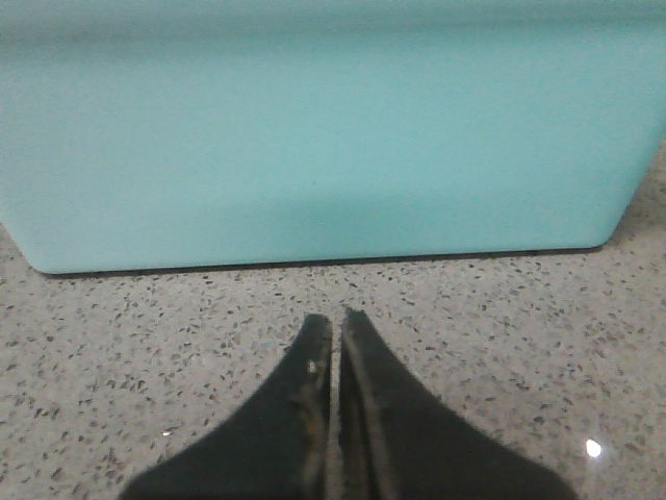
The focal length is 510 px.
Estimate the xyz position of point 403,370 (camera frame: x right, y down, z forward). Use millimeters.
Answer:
(12, 23, 86)

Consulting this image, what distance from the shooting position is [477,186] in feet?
0.56

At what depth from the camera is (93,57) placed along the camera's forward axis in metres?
0.14

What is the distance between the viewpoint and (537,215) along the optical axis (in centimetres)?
17.9

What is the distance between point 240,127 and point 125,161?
3.7 cm

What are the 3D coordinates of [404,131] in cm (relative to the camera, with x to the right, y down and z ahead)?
(2.1, -2.9, 15.4)

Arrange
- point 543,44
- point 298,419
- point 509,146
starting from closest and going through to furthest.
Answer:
point 298,419 → point 543,44 → point 509,146

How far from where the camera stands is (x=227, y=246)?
0.18 m

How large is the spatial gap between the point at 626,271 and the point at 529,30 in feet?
0.34

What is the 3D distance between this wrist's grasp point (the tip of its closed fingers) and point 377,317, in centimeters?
5.9

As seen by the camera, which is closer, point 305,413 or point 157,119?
point 305,413

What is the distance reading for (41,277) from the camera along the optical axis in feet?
0.62

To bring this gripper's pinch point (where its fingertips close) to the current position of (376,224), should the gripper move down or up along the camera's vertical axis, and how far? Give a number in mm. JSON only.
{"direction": "up", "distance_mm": 35}

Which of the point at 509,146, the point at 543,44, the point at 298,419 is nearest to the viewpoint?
the point at 298,419

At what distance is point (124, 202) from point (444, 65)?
0.351 feet

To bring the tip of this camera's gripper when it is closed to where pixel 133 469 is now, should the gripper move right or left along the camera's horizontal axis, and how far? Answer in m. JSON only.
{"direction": "left", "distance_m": 0.051}

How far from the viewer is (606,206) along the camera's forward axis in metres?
0.18

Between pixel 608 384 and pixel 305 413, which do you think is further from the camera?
pixel 608 384

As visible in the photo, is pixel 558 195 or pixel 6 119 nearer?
pixel 6 119

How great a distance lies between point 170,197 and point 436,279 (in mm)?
97

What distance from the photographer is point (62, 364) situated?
160 mm

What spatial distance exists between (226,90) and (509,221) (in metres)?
0.10

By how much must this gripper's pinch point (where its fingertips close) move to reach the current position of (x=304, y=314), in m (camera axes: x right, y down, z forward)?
(-0.010, -0.004, 0.058)

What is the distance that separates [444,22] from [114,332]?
13.8 centimetres

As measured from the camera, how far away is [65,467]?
135 millimetres

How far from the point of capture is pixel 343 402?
0.10m

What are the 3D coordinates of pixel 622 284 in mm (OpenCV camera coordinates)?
(103, 20, 185)
